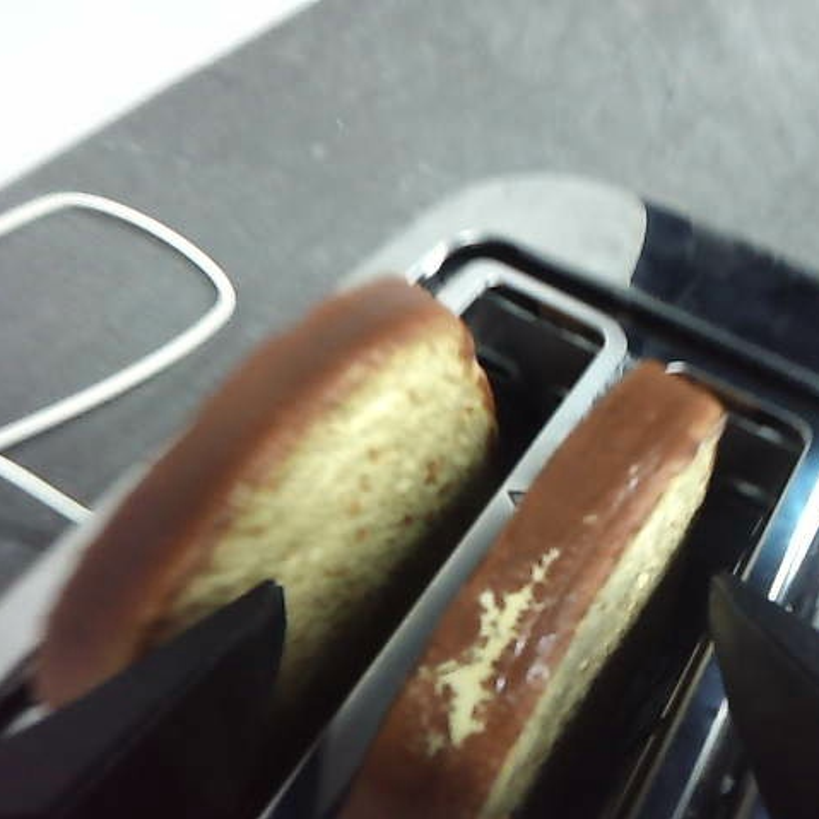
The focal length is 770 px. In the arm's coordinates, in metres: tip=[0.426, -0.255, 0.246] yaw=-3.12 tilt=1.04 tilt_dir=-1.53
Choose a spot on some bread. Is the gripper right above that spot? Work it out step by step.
Bread: pixel (566, 589)
Spot straight below the gripper: (506, 597)
Offset right in the picture ≈ 0.009 m
Offset up in the picture ≈ -0.002 m
Picture right, in the arm's axes = (cos(yaw), sin(yaw)) = (cos(-3.12), sin(-3.12)) = (-1.000, -0.022)
Picture up, in the arm's axes = (-sin(yaw), cos(yaw)) = (0.022, -1.000)
Move = offset right · picture right + offset up · picture up = 0.009 · (-1.000, -0.022) + (-0.002) · (0.022, -1.000) = (-0.009, 0.002) m
New position = tip + move = (0.426, -0.255) + (-0.009, 0.002) = (0.417, -0.253) m
Length of the move = √((-0.009)² + 0.002²) = 0.009 m
Lined up (within 0.02 m)? 0.009 < 0.02, so yes
